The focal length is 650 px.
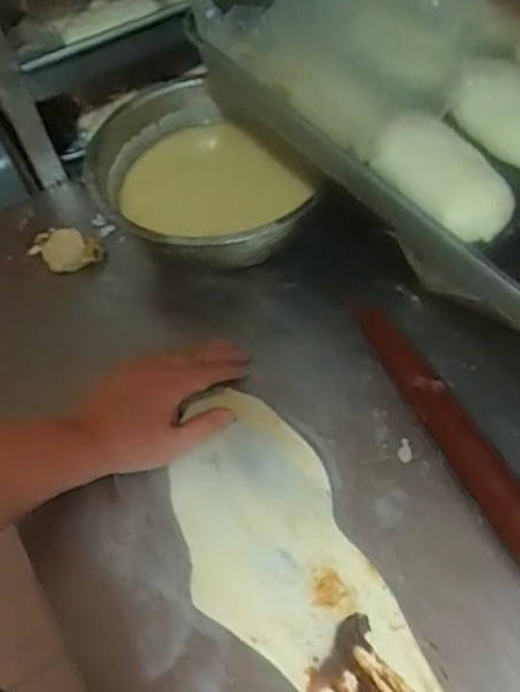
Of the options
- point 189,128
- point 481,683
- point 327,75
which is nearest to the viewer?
point 481,683

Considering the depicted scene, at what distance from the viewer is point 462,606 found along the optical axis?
412mm

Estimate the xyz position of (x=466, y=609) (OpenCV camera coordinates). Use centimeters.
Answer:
(13.9, 17.8, 41.1)

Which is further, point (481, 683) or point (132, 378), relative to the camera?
point (132, 378)

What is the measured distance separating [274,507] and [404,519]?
97 mm

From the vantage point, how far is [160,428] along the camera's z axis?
498 millimetres

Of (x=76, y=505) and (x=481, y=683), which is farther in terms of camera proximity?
(x=76, y=505)

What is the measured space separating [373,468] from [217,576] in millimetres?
142

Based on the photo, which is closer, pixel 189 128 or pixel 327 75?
pixel 327 75

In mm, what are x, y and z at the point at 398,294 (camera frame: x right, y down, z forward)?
(124, -44, 575)

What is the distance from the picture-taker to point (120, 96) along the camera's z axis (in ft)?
2.652

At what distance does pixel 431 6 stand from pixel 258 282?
0.875ft

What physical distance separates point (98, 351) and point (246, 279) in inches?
7.60

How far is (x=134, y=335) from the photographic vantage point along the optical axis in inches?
26.84

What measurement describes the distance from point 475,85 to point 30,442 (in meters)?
0.435

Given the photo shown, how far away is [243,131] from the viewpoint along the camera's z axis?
66.5cm

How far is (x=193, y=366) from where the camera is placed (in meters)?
0.511

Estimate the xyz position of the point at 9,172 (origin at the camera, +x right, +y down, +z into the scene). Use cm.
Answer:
(-52.0, -35.7, 146.4)

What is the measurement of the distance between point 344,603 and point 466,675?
9.2 cm

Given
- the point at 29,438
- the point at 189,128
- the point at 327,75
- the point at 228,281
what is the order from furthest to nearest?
the point at 189,128
the point at 228,281
the point at 327,75
the point at 29,438

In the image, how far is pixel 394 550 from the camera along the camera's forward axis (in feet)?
1.459

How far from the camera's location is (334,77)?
0.556 meters

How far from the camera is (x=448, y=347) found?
53.4 cm
